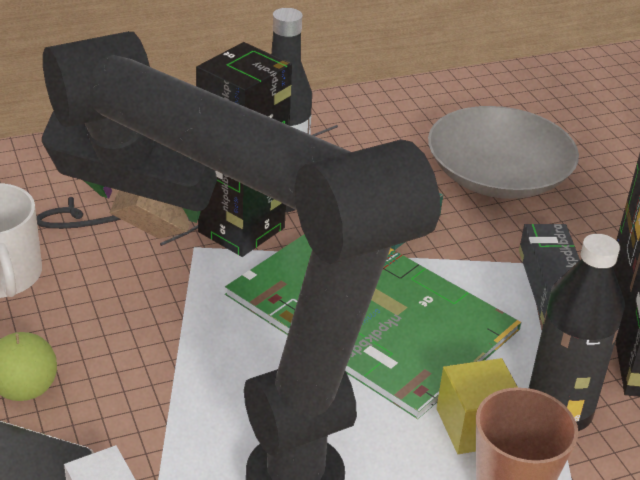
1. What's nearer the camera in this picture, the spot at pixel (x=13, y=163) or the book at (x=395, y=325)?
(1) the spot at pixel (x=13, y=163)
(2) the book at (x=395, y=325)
2
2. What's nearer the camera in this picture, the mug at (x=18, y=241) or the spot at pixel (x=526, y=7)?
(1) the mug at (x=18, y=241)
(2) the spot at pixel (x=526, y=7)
1
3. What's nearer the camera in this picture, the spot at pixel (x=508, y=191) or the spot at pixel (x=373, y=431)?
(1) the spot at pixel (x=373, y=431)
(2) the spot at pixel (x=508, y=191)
1
